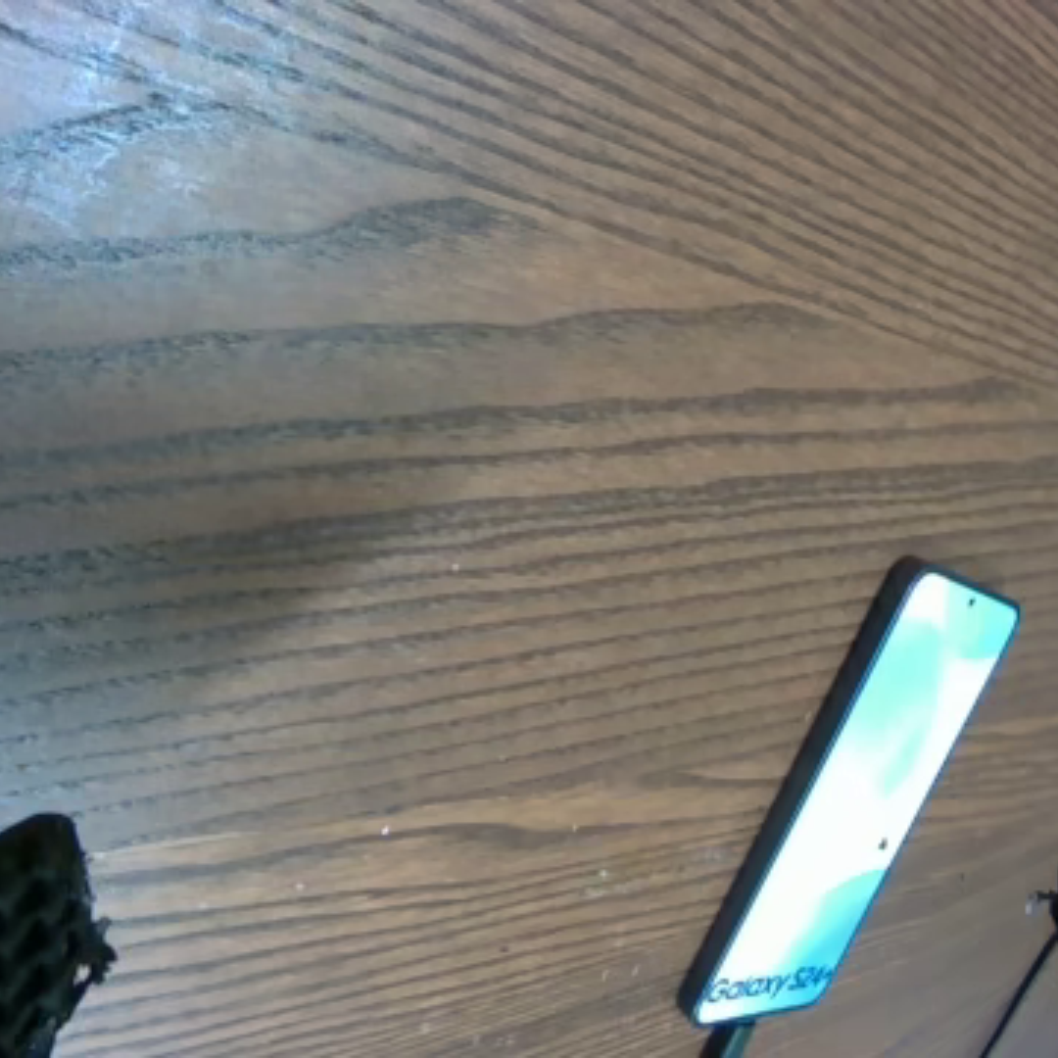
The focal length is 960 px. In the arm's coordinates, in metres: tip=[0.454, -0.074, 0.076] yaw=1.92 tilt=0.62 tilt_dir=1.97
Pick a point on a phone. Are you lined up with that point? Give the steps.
Phone: at (938, 627)
Spot straight below the gripper: (258, 564)
Offset right in the picture ≈ 0.193 m
Offset up in the picture ≈ -0.071 m
Picture right, in the arm's axes = (cos(yaw), sin(yaw)) = (cos(1.92), sin(1.92)) = (-0.342, 0.940)
Picture up, in the arm's axes = (-sin(yaw), cos(yaw)) = (-0.940, -0.342)
Move = offset right × picture right + offset up × picture up = 0.193 × (-0.342, 0.940) + (-0.071) × (-0.940, -0.342) = (0.001, 0.206) m
Target = tip + move = (0.454, -0.074) + (0.001, 0.206) = (0.455, 0.132) m
Distance to move = √(0.001² + 0.206²) = 0.206 m
Lined up (within 0.02 m)? 0.206 ≥ 0.02, so no
